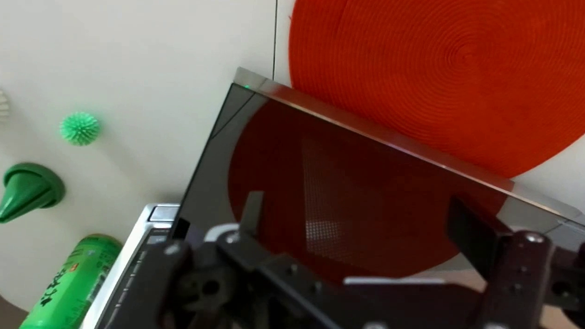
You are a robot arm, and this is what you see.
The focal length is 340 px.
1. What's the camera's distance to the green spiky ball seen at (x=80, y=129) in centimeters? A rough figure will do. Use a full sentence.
The green spiky ball seen at (x=80, y=129) has a depth from the camera of 38 centimeters.
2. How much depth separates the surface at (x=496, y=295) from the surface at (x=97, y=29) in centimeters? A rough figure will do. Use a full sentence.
Along the optical axis, the surface at (x=97, y=29) is offset behind the surface at (x=496, y=295) by 27 centimeters.
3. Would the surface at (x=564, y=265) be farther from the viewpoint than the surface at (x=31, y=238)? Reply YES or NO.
NO.
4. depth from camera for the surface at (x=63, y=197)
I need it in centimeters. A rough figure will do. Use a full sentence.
In camera coordinates, the surface at (x=63, y=197) has a depth of 47 centimeters.
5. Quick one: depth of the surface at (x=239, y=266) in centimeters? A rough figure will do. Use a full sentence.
The camera is separated from the surface at (x=239, y=266) by 10 centimeters.
